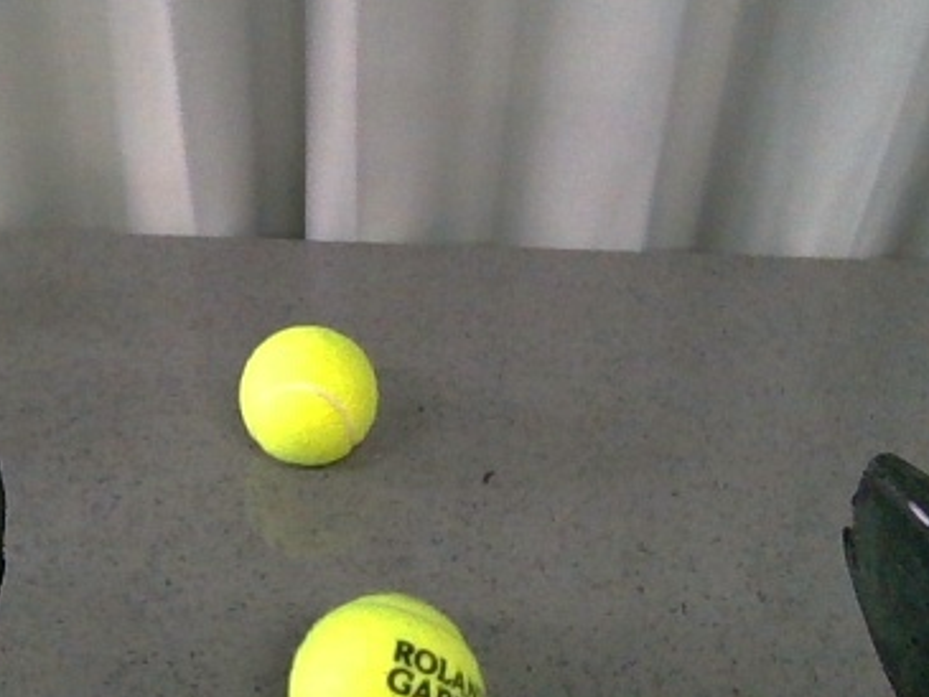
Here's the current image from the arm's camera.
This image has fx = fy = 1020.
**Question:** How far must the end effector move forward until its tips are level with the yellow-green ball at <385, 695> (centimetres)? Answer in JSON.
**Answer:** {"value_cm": 13.0}

